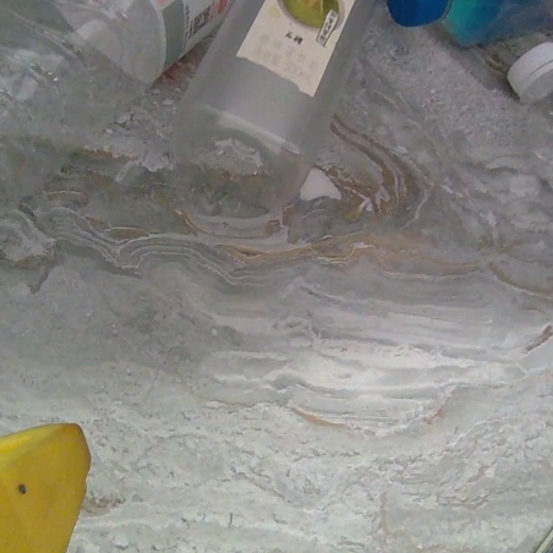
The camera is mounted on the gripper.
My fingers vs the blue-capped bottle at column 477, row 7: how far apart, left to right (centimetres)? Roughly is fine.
9 cm to the right.
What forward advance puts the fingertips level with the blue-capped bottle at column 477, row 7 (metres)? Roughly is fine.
Approximately 0.24 m.
